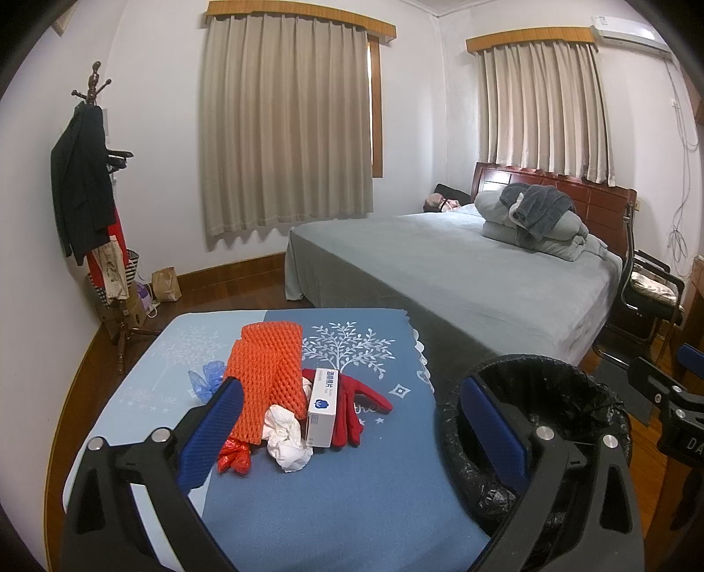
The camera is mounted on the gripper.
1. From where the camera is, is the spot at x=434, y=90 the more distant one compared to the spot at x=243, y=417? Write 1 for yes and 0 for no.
1
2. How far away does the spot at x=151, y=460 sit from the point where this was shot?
approximately 2.1 inches
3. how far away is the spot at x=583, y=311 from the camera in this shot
approximately 27.8 inches
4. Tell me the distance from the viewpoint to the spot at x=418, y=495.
approximately 9.5 inches
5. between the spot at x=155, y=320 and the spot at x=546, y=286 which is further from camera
the spot at x=155, y=320
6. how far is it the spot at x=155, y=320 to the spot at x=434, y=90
approximately 144.8 inches
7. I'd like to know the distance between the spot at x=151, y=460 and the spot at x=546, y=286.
approximately 45.1 inches
